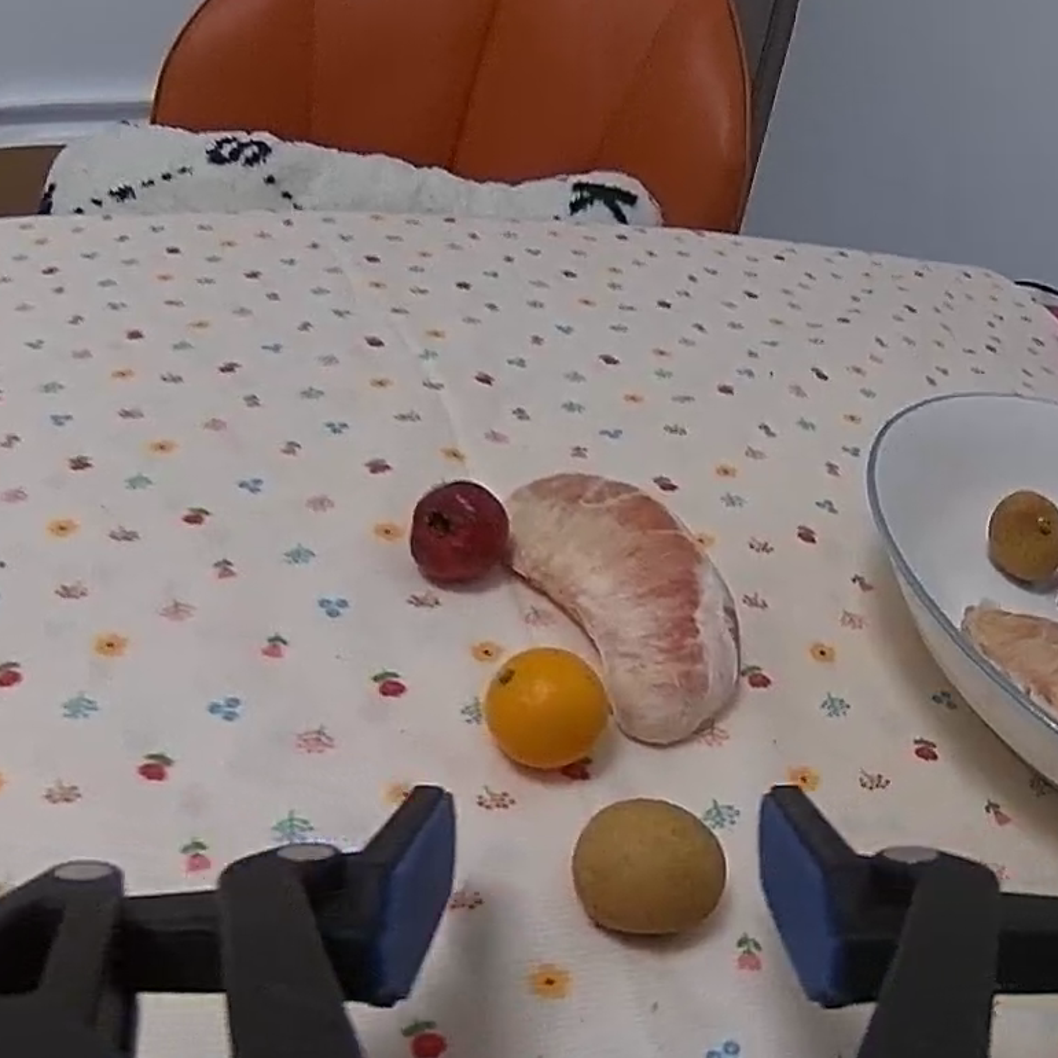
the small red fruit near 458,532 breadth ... 1.0 inches
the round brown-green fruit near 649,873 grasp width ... 1.1 inches
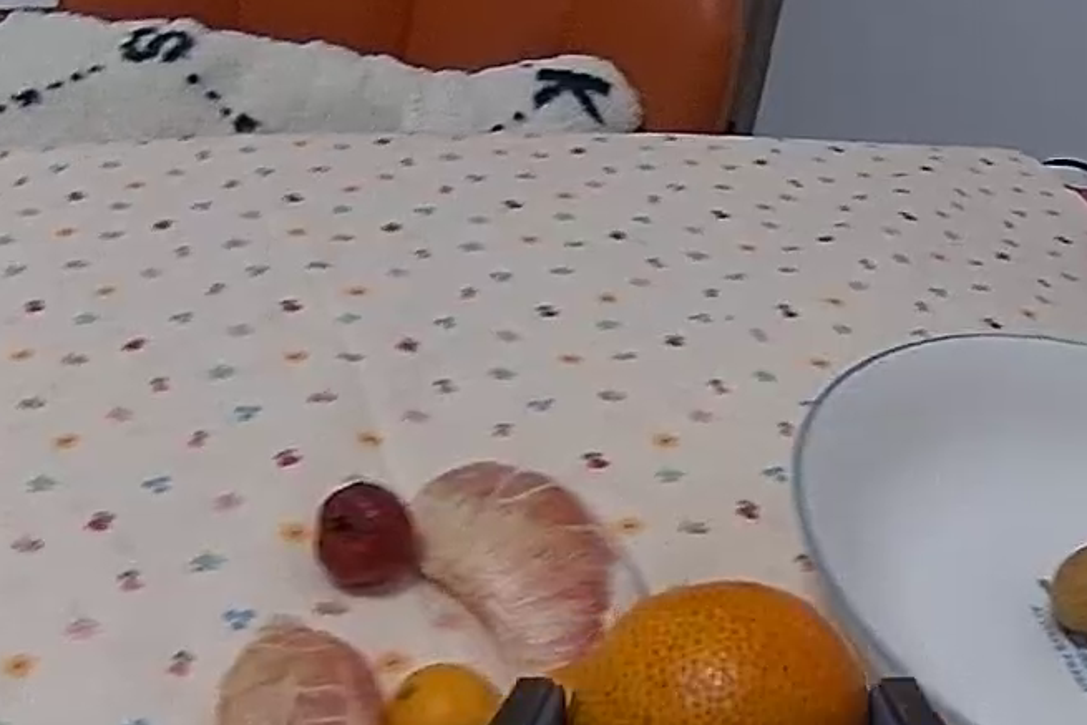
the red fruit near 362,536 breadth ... 1.0 inches
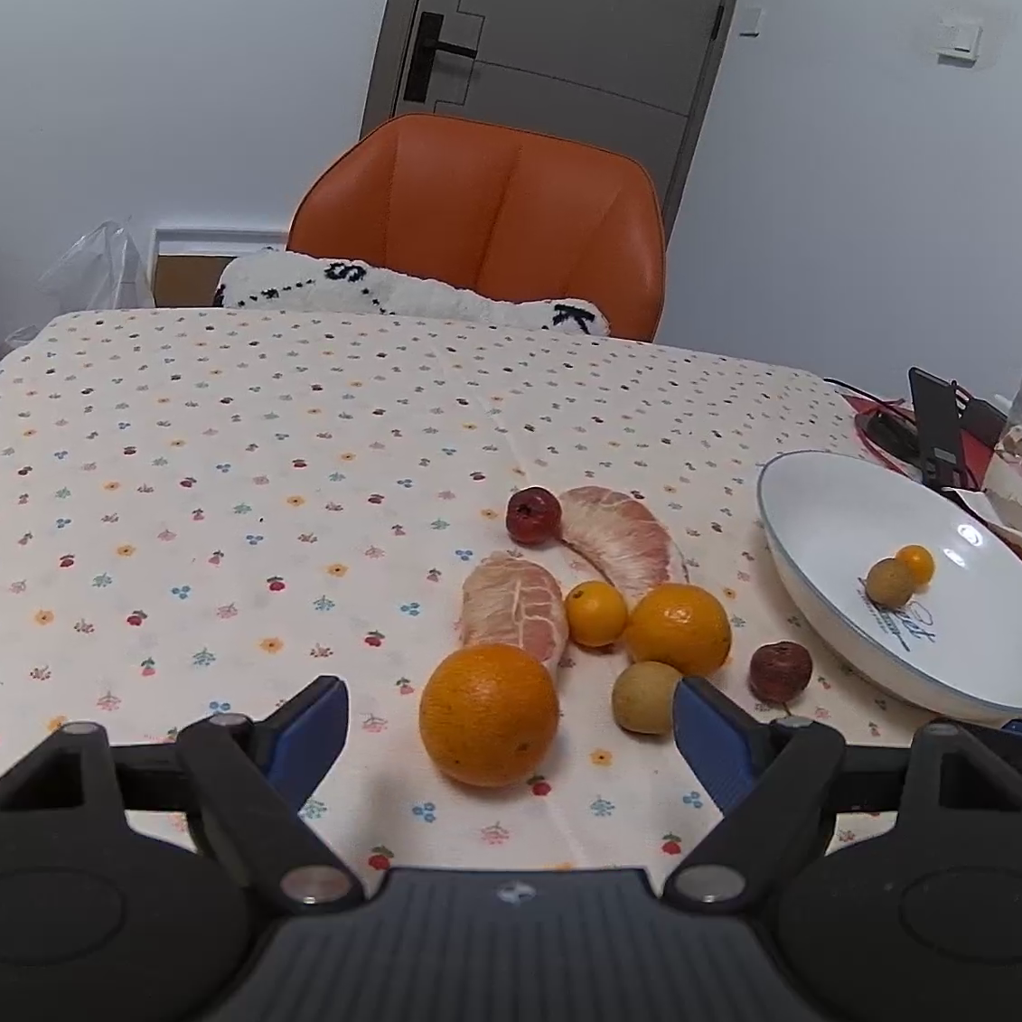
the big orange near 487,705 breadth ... 1.6 inches
